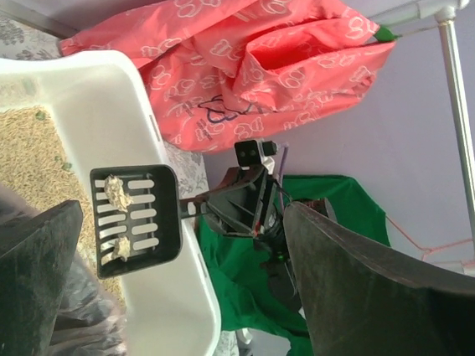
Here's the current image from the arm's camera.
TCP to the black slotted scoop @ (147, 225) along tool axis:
4.0 inches
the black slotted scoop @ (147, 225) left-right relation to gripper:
left
